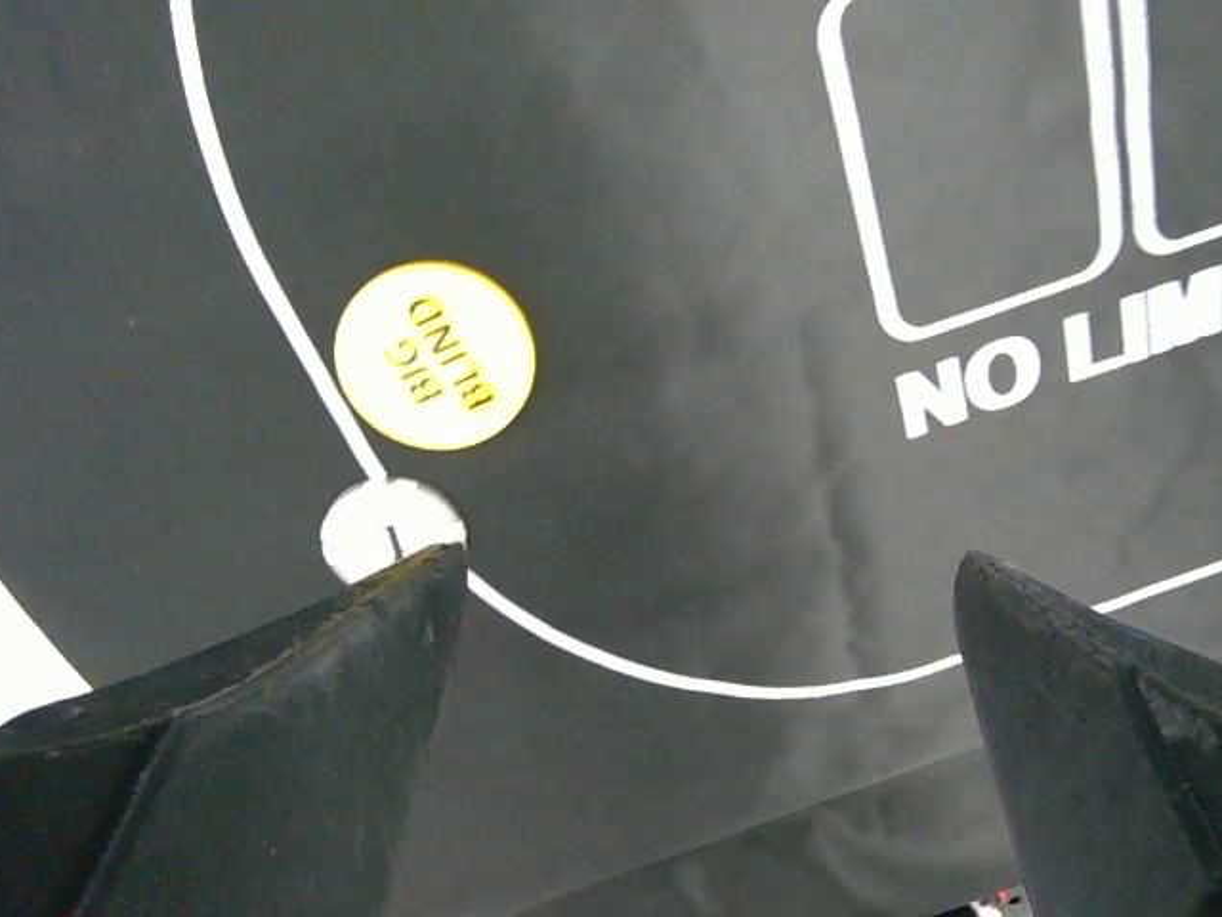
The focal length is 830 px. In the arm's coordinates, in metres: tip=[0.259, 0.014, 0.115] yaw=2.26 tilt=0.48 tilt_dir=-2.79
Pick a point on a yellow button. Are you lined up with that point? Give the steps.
Yellow button: pixel (434, 335)
Where the gripper would land: (653, 391)
Error right in the image ~ -0.057 m
Error up in the image ~ 0.020 m
Image right, in the arm's axes = (cos(yaw), sin(yaw)) = (cos(2.26), sin(2.26)) = (-0.636, 0.772)
Image up, in the arm's axes = (-sin(yaw), cos(yaw)) = (-0.772, -0.636)
Move = error right * image right + error up * image up = -0.057 * (-0.636, 0.772) + 0.020 * (-0.772, -0.636) = (0.021, -0.057) m
Target = tip + move = (0.259, 0.014) + (0.021, -0.057) = (0.280, -0.043) m
Length of the move = sqrt(0.021**2 + (-0.057)**2) = 0.061 m
Lined up (within 0.02 m)? 0.061 >= 0.02, so no
